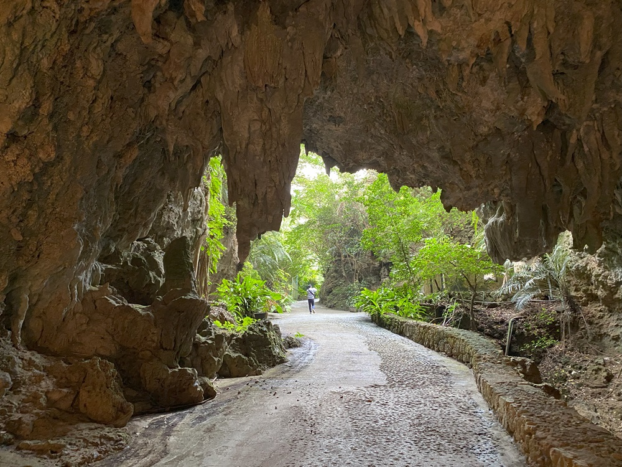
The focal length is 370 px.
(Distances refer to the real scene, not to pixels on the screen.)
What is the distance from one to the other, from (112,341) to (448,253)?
329 inches

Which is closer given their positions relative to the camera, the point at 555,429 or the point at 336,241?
the point at 555,429

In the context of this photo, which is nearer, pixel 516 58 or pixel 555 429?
pixel 555 429

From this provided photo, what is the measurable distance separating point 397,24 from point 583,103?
8.84 ft

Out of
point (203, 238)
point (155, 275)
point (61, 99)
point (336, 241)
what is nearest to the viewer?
point (61, 99)

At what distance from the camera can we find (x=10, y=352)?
3.99 metres

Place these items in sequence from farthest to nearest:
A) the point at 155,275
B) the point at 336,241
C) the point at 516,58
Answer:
1. the point at 336,241
2. the point at 155,275
3. the point at 516,58

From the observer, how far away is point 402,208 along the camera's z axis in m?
13.7

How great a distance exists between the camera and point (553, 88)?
4.75 m

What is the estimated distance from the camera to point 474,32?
4.39m

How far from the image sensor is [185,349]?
222 inches

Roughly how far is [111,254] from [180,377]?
7.87 feet

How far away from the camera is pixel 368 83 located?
600 centimetres

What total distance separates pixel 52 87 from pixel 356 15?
368 centimetres

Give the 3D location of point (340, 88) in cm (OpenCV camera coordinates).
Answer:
(48, -236, 607)

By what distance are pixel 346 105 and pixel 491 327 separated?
7.66m

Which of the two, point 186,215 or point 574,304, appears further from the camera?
point 574,304

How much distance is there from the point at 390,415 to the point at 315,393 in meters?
1.31

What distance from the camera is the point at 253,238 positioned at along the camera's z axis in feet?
19.0

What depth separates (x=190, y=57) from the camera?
4.55 meters

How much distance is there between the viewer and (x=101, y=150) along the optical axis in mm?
4539

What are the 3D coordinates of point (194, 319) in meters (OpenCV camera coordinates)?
(-1.77, 1.32, 5.68)

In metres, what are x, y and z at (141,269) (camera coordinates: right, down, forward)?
(-2.88, 0.62, 6.32)
